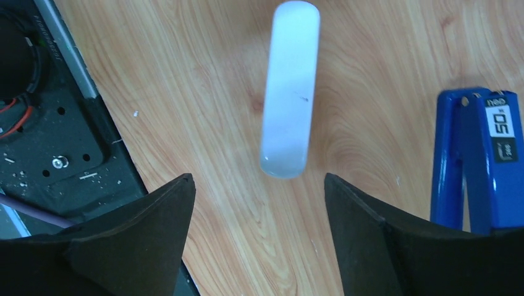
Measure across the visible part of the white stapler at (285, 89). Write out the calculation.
Actual span ≈ 2.7 cm
Edges: (266, 87), (314, 92)
Span in pixels = √((314 - 266)² + (92 - 87)²) = 48 px
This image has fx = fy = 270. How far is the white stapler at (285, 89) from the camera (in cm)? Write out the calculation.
Distance from the camera = focal length · actual span / span in pixels = 270 · 2.7 / 48 = 15.2 cm
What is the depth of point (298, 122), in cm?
15.0
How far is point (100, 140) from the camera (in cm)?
21.1
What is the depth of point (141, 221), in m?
0.083
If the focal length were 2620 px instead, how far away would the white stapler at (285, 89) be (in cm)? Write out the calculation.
Distance from the camera = focal length · actual span / span in pixels = 2620 · 2.7 / 48 = 147.4 cm
